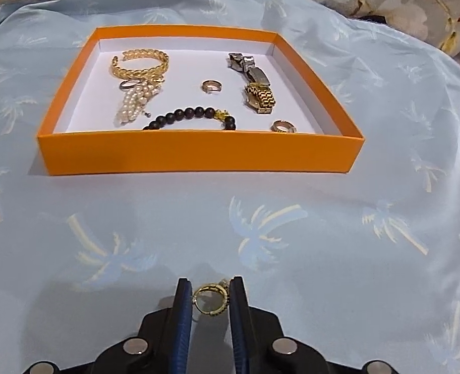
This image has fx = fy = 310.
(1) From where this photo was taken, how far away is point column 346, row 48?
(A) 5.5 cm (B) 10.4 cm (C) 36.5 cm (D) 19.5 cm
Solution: (C) 36.5 cm
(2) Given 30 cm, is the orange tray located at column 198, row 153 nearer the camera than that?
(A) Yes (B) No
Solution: (A) Yes
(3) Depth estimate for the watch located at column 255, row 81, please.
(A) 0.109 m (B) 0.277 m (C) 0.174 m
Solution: (B) 0.277 m
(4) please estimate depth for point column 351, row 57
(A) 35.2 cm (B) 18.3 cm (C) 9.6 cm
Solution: (A) 35.2 cm
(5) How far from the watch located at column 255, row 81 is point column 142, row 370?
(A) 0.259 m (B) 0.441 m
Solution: (A) 0.259 m
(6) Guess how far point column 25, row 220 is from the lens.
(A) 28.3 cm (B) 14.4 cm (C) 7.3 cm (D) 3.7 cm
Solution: (B) 14.4 cm
